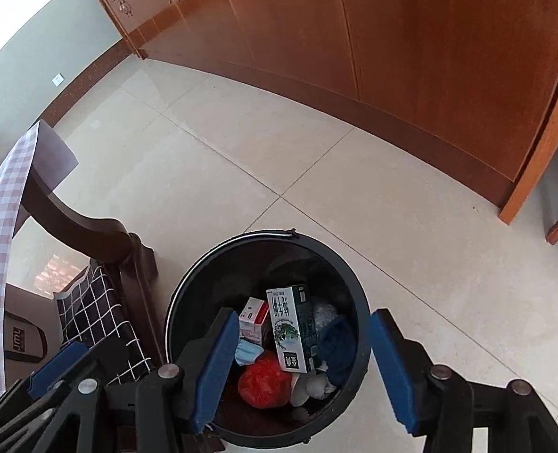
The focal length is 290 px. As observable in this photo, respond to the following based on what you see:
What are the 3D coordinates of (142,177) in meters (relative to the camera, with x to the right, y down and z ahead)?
(-0.471, -0.171, 0.906)

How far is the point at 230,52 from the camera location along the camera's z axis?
2.761ft

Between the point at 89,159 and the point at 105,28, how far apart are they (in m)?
1.559

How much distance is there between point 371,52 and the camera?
45.3 centimetres

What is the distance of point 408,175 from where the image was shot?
0.593 m

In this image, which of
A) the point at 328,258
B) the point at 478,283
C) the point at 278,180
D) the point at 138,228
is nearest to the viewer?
the point at 328,258

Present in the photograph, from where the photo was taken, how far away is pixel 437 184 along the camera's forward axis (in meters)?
0.561

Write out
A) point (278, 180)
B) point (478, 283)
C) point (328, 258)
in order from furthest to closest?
point (278, 180), point (478, 283), point (328, 258)

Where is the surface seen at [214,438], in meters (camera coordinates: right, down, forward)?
(-0.128, 0.385, 0.418)

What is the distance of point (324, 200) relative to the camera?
62.8 centimetres

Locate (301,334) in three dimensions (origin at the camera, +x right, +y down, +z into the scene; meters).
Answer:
(0.030, 0.150, 0.383)

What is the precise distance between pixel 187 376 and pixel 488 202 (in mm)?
644

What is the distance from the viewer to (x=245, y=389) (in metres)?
0.358

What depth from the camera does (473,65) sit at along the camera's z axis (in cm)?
31.0

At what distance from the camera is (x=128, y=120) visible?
1.199 meters

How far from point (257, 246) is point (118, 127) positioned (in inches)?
49.64

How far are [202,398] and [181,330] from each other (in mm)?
296

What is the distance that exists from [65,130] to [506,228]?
2.508m

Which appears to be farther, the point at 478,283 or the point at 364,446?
the point at 478,283

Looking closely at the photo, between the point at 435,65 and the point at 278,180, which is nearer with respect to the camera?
the point at 435,65

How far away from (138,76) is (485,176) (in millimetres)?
1902

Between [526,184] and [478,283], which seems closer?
[526,184]

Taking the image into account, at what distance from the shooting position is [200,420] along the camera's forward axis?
0.062 meters
